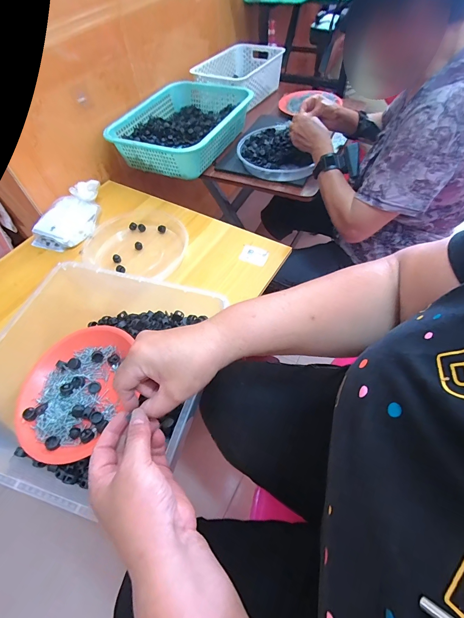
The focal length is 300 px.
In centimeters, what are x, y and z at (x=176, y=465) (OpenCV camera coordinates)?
(-16.8, 47.6, 92.1)

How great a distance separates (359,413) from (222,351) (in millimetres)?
130

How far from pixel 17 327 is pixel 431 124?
0.834m

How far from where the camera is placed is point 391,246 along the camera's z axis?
2.506ft

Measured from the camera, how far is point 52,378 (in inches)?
18.93

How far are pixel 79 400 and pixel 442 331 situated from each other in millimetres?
458

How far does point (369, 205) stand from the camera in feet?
2.077

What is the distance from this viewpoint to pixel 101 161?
3.248ft

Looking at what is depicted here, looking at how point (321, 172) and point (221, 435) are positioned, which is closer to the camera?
point (221, 435)

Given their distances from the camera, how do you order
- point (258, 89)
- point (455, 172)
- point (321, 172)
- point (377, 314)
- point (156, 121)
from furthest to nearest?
point (258, 89)
point (156, 121)
point (321, 172)
point (455, 172)
point (377, 314)

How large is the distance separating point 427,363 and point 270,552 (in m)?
0.341

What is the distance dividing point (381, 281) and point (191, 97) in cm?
114.9

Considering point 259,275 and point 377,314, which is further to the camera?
point 259,275

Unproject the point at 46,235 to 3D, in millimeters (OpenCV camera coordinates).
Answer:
(-481, -192, 784)

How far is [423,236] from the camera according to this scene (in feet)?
2.412

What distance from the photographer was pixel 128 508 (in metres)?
0.233

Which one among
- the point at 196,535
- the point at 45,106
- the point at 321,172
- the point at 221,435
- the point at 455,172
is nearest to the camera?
the point at 196,535

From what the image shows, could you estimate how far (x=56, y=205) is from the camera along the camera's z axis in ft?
2.619

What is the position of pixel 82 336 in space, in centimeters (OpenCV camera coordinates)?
(-25.0, 4.6, 50.6)

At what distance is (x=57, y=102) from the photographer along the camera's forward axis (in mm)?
827

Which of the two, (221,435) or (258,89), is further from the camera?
(258,89)

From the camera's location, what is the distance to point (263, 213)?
1222 millimetres

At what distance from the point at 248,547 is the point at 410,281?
375 mm
